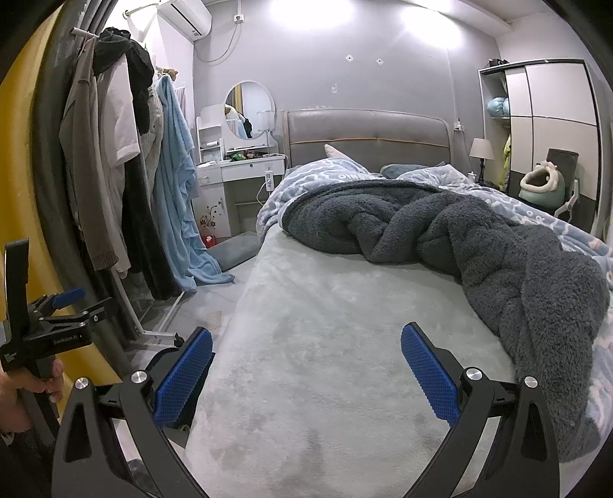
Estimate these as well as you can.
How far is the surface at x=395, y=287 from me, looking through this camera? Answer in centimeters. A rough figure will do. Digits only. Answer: 43
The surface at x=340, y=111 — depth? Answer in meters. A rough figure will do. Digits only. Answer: 1.67
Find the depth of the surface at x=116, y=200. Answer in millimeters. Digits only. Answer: 543
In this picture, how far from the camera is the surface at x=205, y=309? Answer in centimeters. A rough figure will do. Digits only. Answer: 112
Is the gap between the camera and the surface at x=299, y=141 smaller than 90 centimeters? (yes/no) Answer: No.
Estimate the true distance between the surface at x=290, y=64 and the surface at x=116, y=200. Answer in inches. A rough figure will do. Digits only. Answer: 73
